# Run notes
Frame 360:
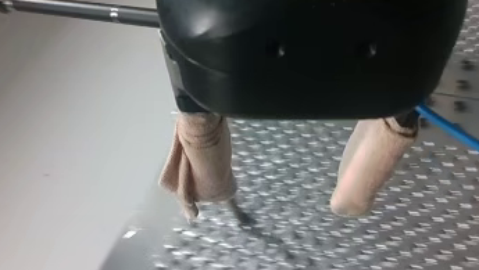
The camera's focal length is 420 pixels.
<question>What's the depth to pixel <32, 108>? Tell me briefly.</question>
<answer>In camera coordinates, pixel <32, 108> has a depth of 58 centimetres.</answer>
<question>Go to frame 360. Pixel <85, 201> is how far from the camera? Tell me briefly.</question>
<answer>Pixel <85, 201> is at a depth of 46 centimetres.</answer>
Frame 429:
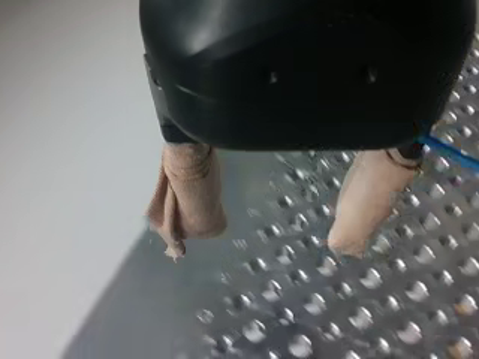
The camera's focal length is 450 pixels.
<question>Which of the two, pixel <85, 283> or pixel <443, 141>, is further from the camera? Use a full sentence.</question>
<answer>Measured from the camera, the farther of pixel <85, 283> and pixel <443, 141> is pixel <443, 141>.</answer>
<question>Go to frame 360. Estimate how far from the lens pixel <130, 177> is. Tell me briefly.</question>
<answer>Pixel <130, 177> is at a depth of 47 centimetres.</answer>
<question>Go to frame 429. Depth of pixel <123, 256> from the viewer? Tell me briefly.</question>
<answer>The distance from the camera to pixel <123, 256> is 22 centimetres.</answer>
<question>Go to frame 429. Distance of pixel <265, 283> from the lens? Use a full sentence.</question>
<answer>From where the picture was taken, pixel <265, 283> is about 20 centimetres away.</answer>
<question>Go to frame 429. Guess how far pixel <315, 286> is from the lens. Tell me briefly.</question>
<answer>Pixel <315, 286> is at a depth of 20 centimetres.</answer>
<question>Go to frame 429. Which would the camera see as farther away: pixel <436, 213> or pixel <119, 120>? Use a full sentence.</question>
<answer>Comparing pixel <436, 213> with pixel <119, 120>, the object at greater depth is pixel <119, 120>.</answer>
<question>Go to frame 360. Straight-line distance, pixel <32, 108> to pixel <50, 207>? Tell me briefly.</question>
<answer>The straight-line distance between pixel <32, 108> and pixel <50, 207> is 18 centimetres.</answer>
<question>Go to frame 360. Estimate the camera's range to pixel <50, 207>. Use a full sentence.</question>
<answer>The distance from the camera to pixel <50, 207> comes out to 47 centimetres.</answer>
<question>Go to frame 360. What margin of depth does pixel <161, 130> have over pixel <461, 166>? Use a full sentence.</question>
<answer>Pixel <161, 130> is more remote from the camera than pixel <461, 166> by 12 centimetres.</answer>
